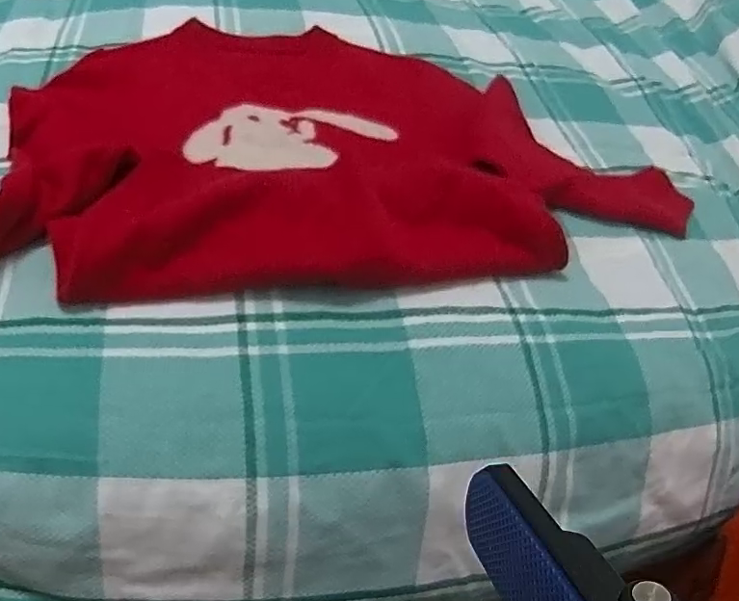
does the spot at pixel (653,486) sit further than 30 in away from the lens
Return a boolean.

False

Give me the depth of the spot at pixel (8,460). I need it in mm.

263 mm.

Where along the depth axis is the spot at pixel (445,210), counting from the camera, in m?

0.424 m.

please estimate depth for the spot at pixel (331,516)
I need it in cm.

30.7 cm.

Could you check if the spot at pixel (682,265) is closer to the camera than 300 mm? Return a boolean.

False

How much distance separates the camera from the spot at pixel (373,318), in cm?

36.9 cm.

